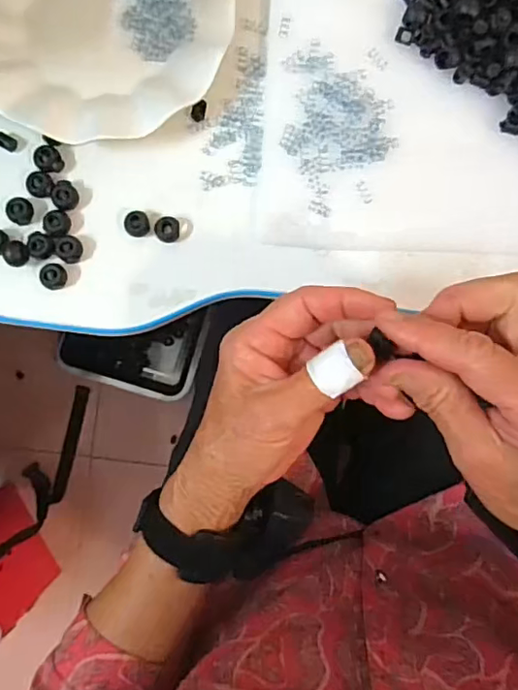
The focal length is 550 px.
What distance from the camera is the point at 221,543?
332 mm

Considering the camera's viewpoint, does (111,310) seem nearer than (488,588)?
Yes

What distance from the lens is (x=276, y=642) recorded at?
0.32 meters

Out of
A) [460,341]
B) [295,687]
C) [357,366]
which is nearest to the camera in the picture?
[460,341]

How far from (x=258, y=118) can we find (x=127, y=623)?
33.9 cm

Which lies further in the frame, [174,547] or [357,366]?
[174,547]

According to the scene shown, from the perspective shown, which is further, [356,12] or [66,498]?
[66,498]

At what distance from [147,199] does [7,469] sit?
80.3cm

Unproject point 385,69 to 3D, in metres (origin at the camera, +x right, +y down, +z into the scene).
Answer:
(0.089, -0.193, 0.386)

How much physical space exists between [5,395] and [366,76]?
878 millimetres

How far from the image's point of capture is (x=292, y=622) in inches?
13.29

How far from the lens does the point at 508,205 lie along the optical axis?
39.1cm

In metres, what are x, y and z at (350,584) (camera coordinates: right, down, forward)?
(0.062, 0.162, 0.371)

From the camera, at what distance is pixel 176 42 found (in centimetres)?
38.1

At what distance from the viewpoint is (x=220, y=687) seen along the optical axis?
0.28 m

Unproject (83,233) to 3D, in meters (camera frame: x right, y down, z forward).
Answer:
(-0.122, -0.078, 0.383)

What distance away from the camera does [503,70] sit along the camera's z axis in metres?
0.38

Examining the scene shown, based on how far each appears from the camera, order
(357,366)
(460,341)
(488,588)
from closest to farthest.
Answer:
(460,341)
(357,366)
(488,588)

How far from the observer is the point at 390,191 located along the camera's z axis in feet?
1.26

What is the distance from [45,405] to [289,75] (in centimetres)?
81.7

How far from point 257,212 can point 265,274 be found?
4.4 cm

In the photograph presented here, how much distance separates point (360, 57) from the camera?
1.266 ft

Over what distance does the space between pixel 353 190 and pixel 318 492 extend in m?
0.27
